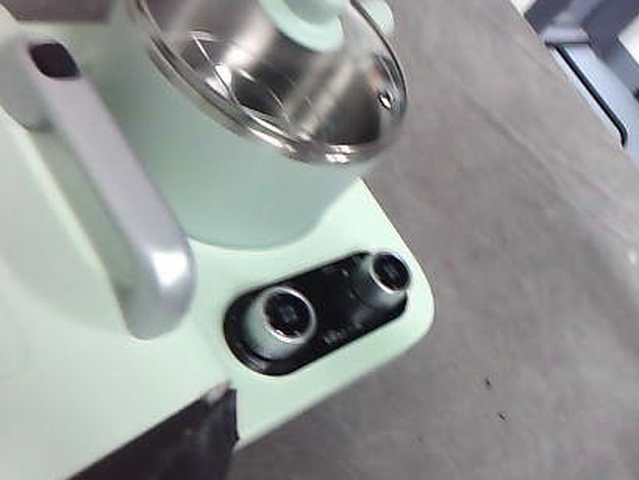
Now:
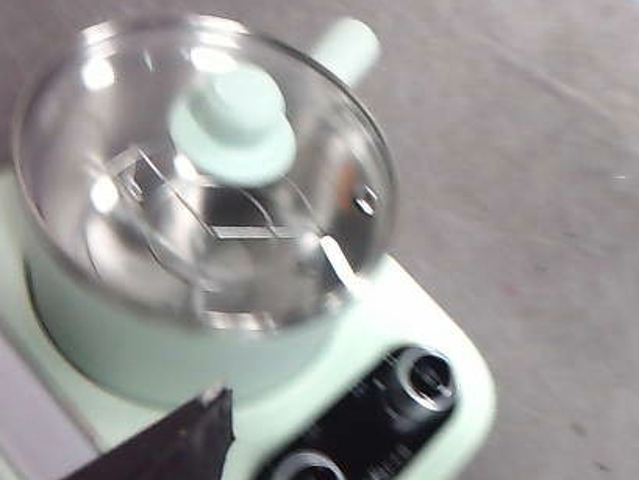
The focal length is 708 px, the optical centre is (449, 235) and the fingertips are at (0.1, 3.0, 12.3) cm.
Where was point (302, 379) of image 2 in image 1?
[284, 246]
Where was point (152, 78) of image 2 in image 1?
out of view
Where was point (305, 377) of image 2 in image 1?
[287, 246]
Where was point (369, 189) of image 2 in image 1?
[389, 92]
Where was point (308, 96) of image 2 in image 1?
[351, 22]
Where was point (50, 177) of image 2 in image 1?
[158, 1]
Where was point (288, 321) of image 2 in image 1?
[302, 147]
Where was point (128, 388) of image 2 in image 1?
[160, 184]
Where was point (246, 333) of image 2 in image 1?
[270, 145]
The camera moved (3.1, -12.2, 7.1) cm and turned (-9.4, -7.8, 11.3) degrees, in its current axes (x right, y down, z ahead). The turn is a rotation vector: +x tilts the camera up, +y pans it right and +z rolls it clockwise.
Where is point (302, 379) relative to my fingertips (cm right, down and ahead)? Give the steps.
In image 1: (284, 246)
Lens distortion: small
Corrected for the turn = (284, 246) rotated by (9.4, 7.8, -11.3) degrees = (376, 153)
Shift in y = 153 - 379 = -226 px
Pixels from centre = 153 - 235 = -82 px
Depth = (focal length · move down - pixels from centre · move ahead) / shift = (708 · (-12.2) - (-82) · 7.1) / (-226) = (-8637.6 - (-582.2)) / (-226) = -8055.4 / (-226) = 35.6 cm
Right of the camera = (x - centre x) · depth / focal length = (302 - 449) · 35.6 / 708 = -7.4 cm
Down from the camera = (y - centre y) · depth / focal length = (379 - 235) · 35.6 / 708 = 7.2 cm
From the fingertips = (right, down, depth) - fingertips = (-7.4, 7.2, 35.6) - (0.1, 3.0, 12.3) = (-7.5, 4.2, 23.3) cm
Between the fingers? no
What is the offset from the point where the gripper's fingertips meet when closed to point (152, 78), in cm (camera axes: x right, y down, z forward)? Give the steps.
In image 1: out of view, so can't triangulate
Depth by eye ≈ 32.7 cm
Right of the camera = (x - centre x) · depth / focal length = (152 - 449) · 32.7 / 708 = -13.7 cm
Down from the camera = (y - centre y) · depth / focal length = (78 - 235) · 32.7 / 708 = -7.3 cm
From the fingertips = (right, down, depth) - fingertips = (-13.7, -7.3, 32.7) - (0.1, 3.0, 12.3) = (-13.8, -10.3, 20.4) cm
Between the fingers? no
